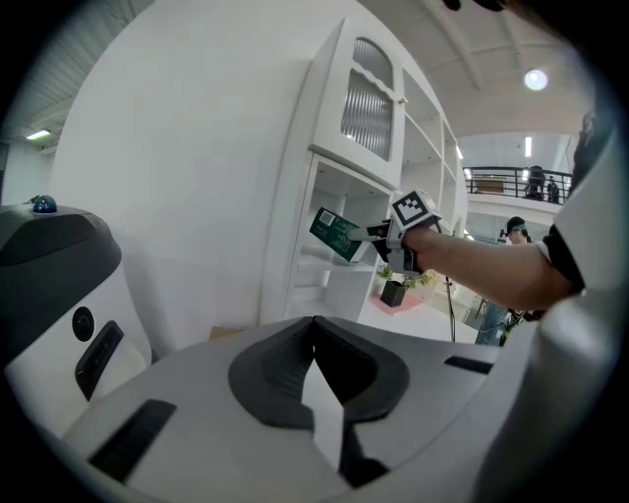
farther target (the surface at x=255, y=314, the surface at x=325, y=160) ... the surface at x=255, y=314
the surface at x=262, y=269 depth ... 0.52 metres
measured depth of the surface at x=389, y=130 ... 0.34 metres
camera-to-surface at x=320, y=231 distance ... 0.41 metres
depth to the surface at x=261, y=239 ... 0.50 metres
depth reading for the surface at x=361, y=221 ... 0.52 metres
